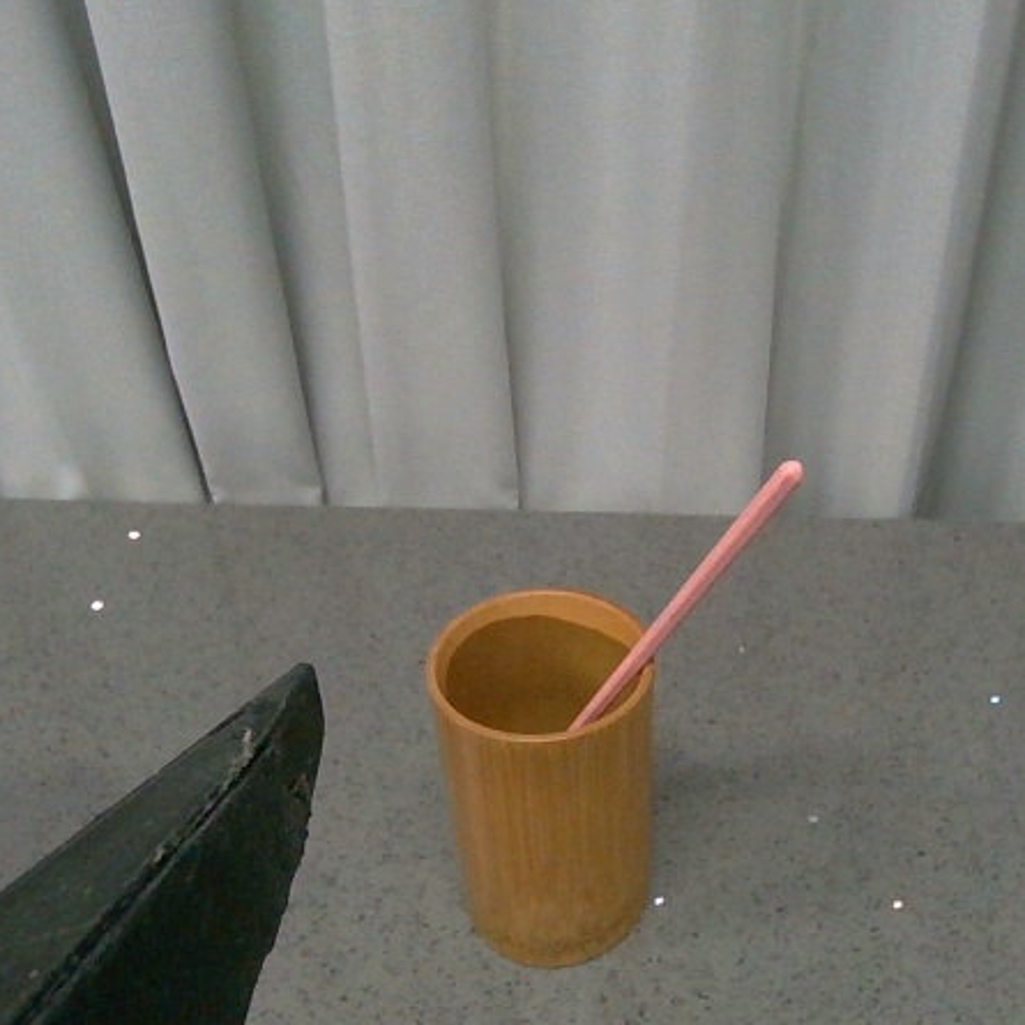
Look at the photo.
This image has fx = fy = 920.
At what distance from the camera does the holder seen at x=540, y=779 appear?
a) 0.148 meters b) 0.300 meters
b) 0.300 meters
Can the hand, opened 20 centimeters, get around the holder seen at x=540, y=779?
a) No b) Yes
b) Yes
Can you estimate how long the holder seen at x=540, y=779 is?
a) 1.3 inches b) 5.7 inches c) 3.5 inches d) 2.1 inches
b) 5.7 inches
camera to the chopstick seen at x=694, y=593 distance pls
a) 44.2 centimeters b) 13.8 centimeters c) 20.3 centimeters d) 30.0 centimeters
d) 30.0 centimeters
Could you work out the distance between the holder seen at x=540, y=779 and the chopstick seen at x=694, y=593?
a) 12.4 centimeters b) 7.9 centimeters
b) 7.9 centimeters
